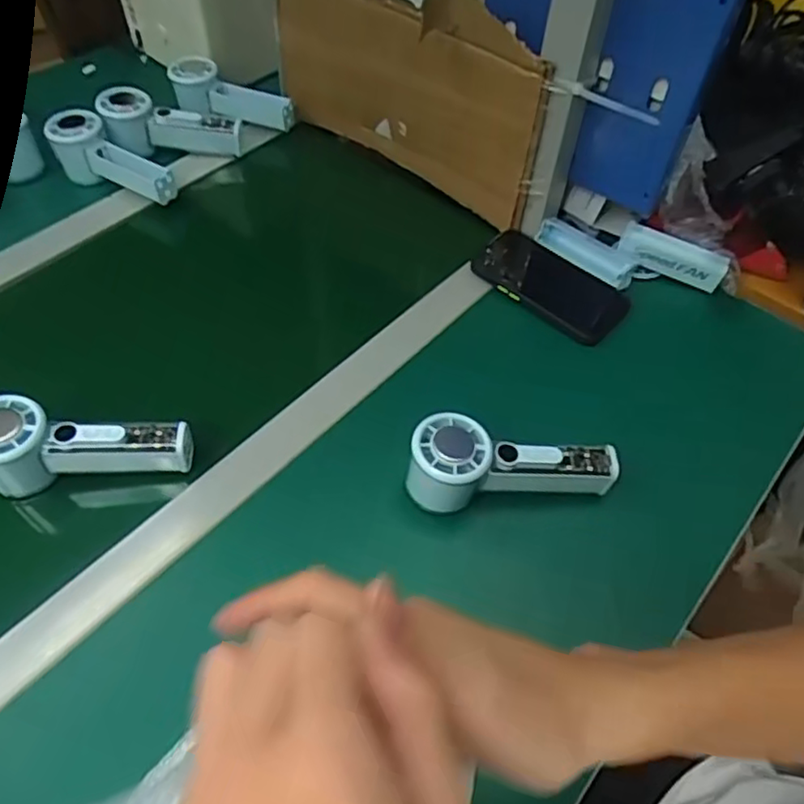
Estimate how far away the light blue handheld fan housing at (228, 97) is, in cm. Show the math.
Opposite edges: (167, 76), (294, 113)
Real span ~ 15.6 cm
Span in pixels = sqrt((294 - 167)**2 + (113 - 76)**2) = 132 px
Focal length ~ 650 px
Distance = focal length * real span / span in pixels = 650 * 15.6 / 132 = 76.8 cm
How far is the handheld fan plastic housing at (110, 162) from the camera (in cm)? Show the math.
Opposite edges: (49, 117), (165, 205)
Real span ~ 15.3 cm
Span in pixels = sqrt((165 - 49)**2 + (205 - 117)**2) = 146 px
Distance = focal length * real span / span in pixels = 650 * 15.3 / 146 = 68.1 cm
